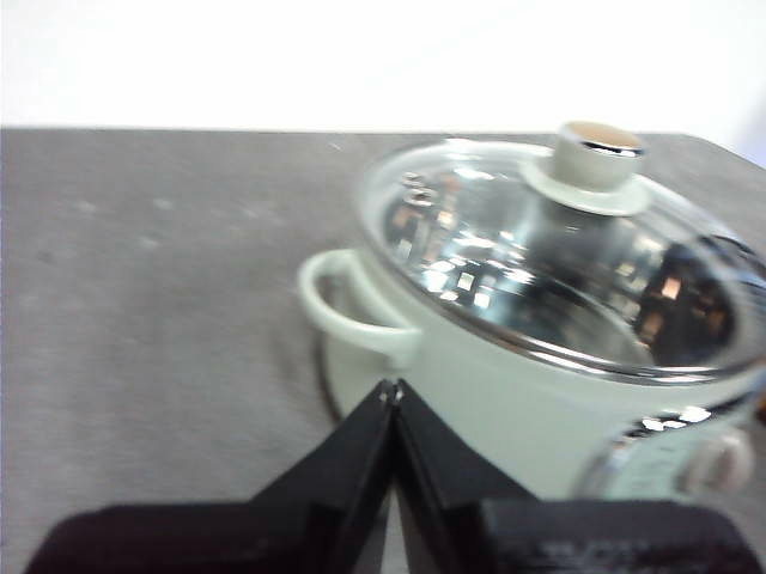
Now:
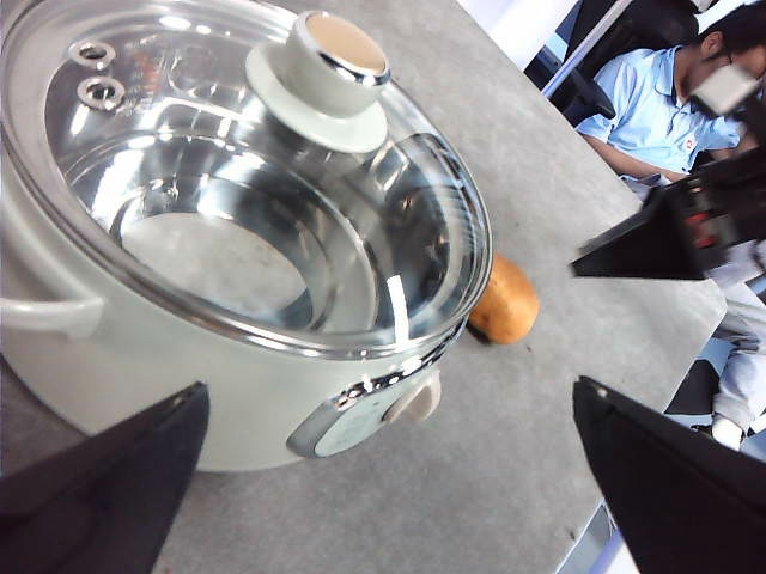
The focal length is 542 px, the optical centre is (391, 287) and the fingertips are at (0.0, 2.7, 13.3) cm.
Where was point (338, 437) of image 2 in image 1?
[625, 486]
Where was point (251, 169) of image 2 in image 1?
[522, 283]
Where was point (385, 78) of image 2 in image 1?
[643, 153]
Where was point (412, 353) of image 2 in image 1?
[701, 391]
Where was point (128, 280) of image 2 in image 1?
[443, 311]
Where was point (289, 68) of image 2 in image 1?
[557, 166]
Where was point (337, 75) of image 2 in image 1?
[598, 153]
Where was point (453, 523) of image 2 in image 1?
out of view
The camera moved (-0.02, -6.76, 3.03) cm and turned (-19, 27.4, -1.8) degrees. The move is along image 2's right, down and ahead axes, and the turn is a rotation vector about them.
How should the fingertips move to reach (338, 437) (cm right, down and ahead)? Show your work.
Same point in image 1: (625, 486)
Lens distortion: small
With the camera's turn undone = (625, 486) rotated by (19, -27.4, 1.8) degrees = (343, 290)
Disparity in y = 290 - 437 = -147 px
Pixels from centre = 290 - 287 = 3 px
Depth = (focal length × move down - pixels from centre × move ahead) / disparity = (542 × (-6.76) - 3 × 3.03) / (-147) = (-3663.92 - 9.09) / (-147) = -3673.01 / (-147) = 25.0 cm
Right of the camera = (x - centre x) × depth / focal length = (338 - 391) × 25.0 / 542 = -2.4 cm
Down from the camera = (y - centre y) × depth / focal length = (437 - 287) × 25.0 / 542 = 6.9 cm
Offset = (right, down, depth) - fingertips = (-2.4, 6.9, 25.0) - (0.0, 2.7, 13.3) = (-2.4, 4.2, 11.7) cm
Between the fingers? no
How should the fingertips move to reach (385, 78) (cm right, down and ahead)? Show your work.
Same point in image 1: (643, 153)
Lens distortion: small
With the camera's turn undone = (643, 153) rotated by (19, -27.4, 1.8) degrees = (387, -34)
Disparity in y = -34 - 78 = -112 px
Pixels from centre = -34 - 287 = -321 px
Depth = (focal length × move down - pixels from centre × move ahead) / disparity = (542 × (-6.76) - (-321) × 3.03) / (-112) = (-3663.92 - (-972.63)) / (-112) = -2691.29 / (-112) = 24.0 cm
Right of the camera = (x - centre x) × depth / focal length = (385 - 391) × 24.0 / 542 = -0.3 cm
Down from the camera = (y - centre y) × depth / focal length = (78 - 287) × 24.0 / 542 = -9.3 cm
Offset = (right, down, depth) - fingertips = (-0.3, -9.3, 24.0) - (0.0, 2.7, 13.3) = (-0.3, -12.0, 10.7) cm
Between the fingers? no
